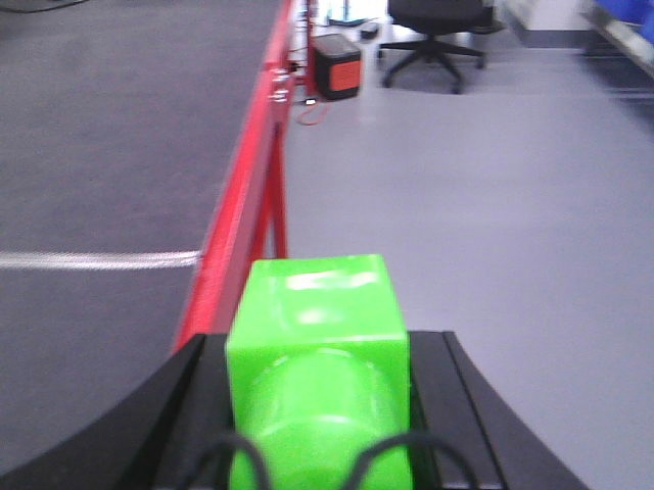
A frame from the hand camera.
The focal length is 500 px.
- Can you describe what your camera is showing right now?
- A bright green block is held between dark gripper fingers at the bottom of the view. Behind it, a red rail runs between a dark grey surface on the left and a paler grey floor on the right. In the blurry background there is a black wheeled chair base and a small dark box with an orange-red side.
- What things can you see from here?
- I can see a green block, dark gripper fingers, a red rail, a dark grey surface with a white line, a grey floor, a wheeled chair base and a dark box with an orange-red side.
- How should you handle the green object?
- Keep a steady, gentle grip on its sides and lift it clear of the red rail before moving it across.
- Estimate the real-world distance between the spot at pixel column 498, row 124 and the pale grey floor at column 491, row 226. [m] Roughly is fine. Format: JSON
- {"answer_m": 0.74}
